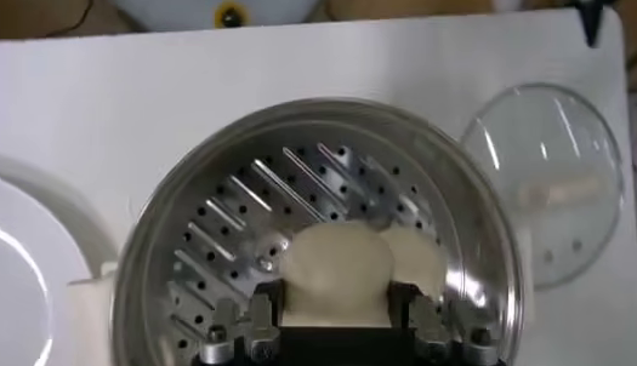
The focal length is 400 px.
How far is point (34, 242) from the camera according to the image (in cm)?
40.8

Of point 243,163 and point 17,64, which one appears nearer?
point 243,163

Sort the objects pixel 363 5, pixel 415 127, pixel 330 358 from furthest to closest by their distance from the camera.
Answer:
pixel 363 5 > pixel 415 127 > pixel 330 358

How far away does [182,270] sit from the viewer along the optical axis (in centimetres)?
31.9

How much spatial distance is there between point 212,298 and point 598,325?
0.613m

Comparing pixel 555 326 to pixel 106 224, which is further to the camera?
pixel 555 326

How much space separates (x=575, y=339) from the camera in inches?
23.83

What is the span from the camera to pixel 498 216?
0.313m

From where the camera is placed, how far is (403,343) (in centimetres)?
15.7

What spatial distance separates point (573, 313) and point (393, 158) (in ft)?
1.514

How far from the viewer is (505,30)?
0.570 meters

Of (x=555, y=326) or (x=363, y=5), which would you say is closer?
(x=555, y=326)

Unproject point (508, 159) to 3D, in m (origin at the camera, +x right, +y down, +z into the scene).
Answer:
(0.268, -0.033, 0.566)

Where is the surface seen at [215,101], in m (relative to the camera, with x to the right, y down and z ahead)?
(-0.121, -0.096, 0.475)

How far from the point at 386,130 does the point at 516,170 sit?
33.0 centimetres

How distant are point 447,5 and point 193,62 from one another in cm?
116.8

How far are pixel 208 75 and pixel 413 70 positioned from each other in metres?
0.262

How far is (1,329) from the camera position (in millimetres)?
409

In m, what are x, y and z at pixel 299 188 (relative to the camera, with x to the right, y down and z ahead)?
(-0.016, 0.005, 0.341)

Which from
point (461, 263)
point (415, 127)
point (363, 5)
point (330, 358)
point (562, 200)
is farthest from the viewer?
point (363, 5)

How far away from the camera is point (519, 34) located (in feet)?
1.888

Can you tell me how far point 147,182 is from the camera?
454 mm

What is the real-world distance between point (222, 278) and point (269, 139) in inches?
4.72
